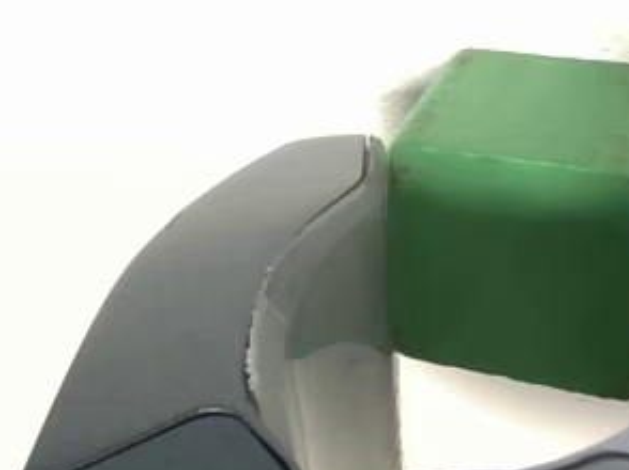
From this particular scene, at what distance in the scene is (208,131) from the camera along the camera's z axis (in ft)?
0.570

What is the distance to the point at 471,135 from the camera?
0.111m

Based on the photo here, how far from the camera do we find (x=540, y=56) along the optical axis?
0.137 m

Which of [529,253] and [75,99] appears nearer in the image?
[529,253]

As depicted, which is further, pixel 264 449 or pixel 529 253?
pixel 529 253

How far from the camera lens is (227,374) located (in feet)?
0.260

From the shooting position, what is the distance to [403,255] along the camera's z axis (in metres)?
0.116

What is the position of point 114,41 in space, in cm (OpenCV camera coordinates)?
(-4.0, -3.9, 17.1)

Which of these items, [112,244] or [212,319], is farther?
[112,244]

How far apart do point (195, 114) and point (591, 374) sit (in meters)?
0.097

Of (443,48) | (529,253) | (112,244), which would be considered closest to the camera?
(529,253)

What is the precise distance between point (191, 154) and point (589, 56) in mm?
84

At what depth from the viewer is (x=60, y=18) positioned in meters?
0.173

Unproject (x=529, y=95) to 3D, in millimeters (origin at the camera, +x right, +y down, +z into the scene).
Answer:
(32, -21, 122)

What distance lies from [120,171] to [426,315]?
0.312ft

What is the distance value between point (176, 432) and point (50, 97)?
0.128 metres

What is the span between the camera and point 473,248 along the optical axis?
0.365 feet

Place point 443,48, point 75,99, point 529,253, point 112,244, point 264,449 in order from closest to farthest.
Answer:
point 264,449, point 529,253, point 443,48, point 75,99, point 112,244

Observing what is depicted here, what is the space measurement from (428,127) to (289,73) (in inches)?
2.01

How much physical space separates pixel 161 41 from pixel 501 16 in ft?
0.223

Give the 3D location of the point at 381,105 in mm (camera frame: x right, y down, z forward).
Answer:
(13, -24, 154)

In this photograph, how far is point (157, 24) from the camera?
0.540 feet

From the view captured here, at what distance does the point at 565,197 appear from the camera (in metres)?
0.103
